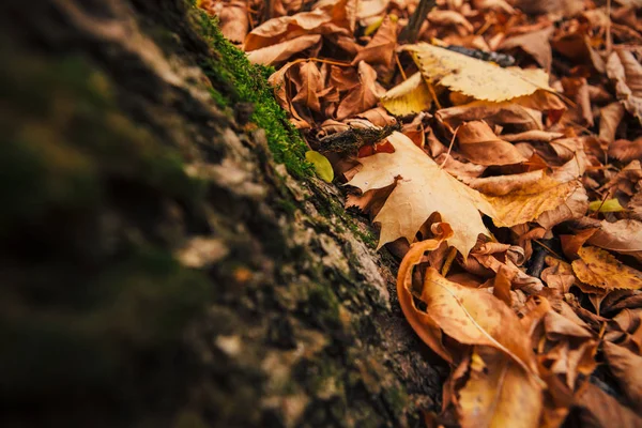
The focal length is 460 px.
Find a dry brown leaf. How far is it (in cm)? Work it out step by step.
Pixel: (421, 195)
Edges: (360, 159), (487, 232)
Span in pixels = sqrt((487 - 360)^2 + (232 - 159)^2) = 146 px
True span: about 8.4 cm
Depth = focal length * true span / span in pixels = 460 * 8.4 / 146 = 26.5 cm
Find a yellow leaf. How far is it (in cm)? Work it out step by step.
Pixel: (475, 74)
Edges: (404, 48), (552, 91)
Span in pixels = sqrt((552 - 404)^2 + (91 - 48)^2) = 154 px
True span: about 11.7 cm
Depth = focal length * true span / span in pixels = 460 * 11.7 / 154 = 34.9 cm
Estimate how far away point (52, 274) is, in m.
0.129
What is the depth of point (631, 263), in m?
0.298
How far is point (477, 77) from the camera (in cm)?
34.7
